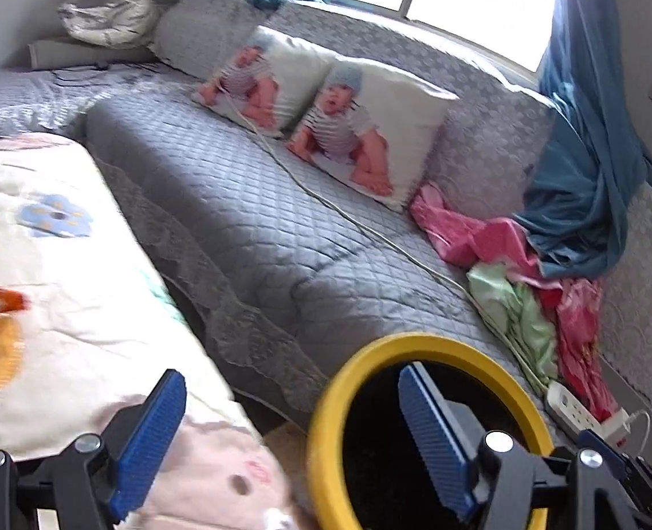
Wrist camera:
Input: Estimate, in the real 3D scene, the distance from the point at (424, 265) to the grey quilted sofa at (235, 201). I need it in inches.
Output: 15.4
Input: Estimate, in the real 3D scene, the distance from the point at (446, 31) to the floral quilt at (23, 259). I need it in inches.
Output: 66.9
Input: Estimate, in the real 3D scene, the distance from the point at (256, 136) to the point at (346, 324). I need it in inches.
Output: 27.0
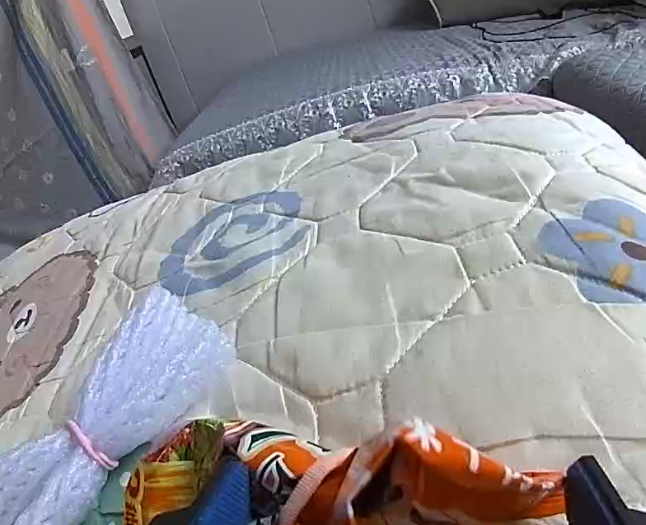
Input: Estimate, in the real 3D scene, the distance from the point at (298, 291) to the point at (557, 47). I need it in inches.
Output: 42.6
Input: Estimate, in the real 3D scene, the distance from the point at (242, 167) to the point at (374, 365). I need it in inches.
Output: 11.4
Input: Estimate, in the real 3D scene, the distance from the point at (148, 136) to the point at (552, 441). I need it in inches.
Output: 68.3
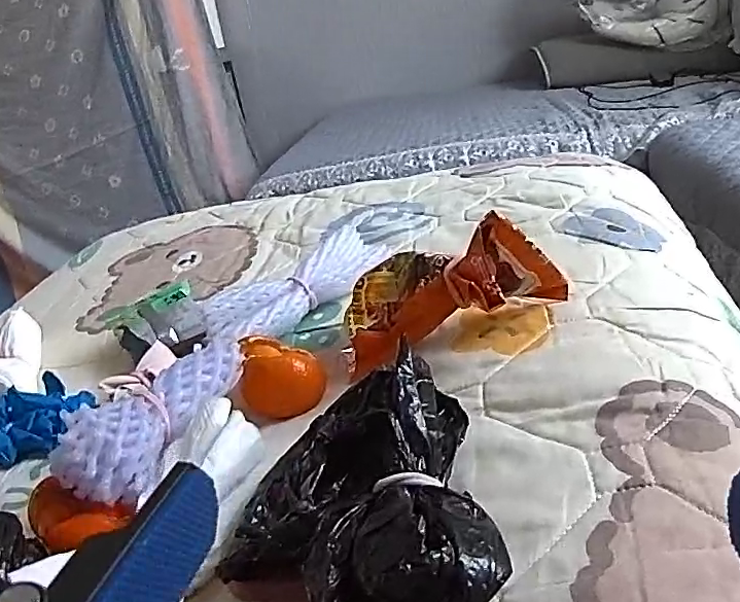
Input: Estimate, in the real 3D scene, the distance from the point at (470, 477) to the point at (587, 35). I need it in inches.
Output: 80.2
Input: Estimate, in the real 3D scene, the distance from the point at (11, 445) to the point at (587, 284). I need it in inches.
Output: 15.5
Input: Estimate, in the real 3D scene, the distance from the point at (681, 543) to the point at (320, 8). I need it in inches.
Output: 90.3
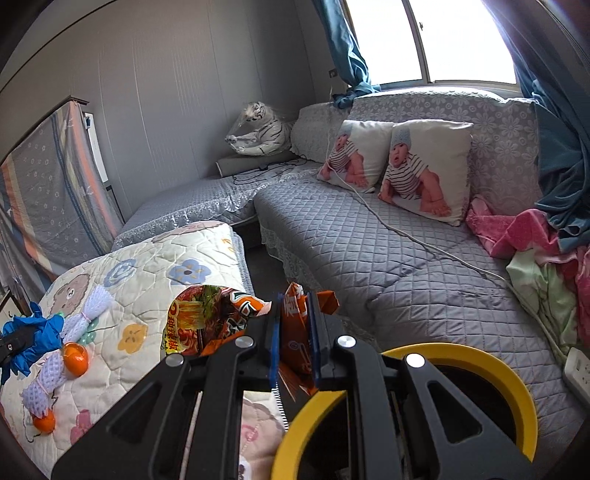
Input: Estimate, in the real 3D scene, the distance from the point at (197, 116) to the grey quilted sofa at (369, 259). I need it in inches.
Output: 80.5
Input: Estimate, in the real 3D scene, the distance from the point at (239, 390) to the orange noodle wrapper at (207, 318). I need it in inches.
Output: 3.4
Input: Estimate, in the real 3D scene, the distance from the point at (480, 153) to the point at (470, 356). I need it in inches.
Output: 30.3
